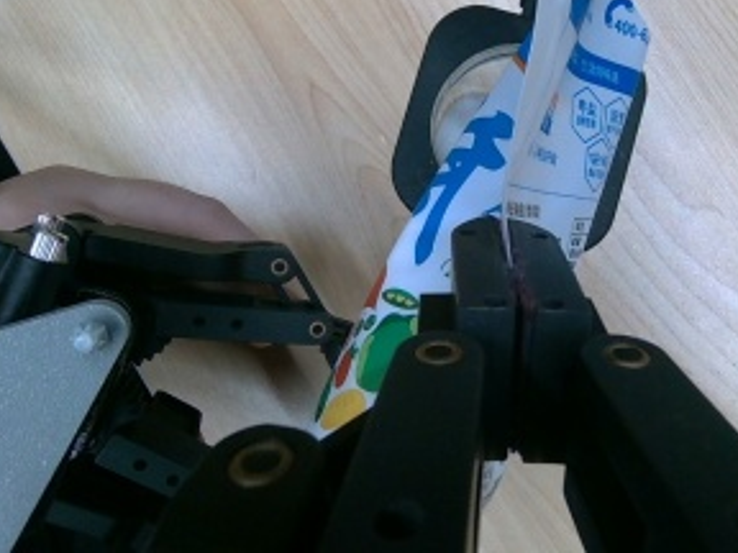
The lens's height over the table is 25.9cm.
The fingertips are 14.6cm off the table.
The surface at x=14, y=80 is 0.0cm above the table.
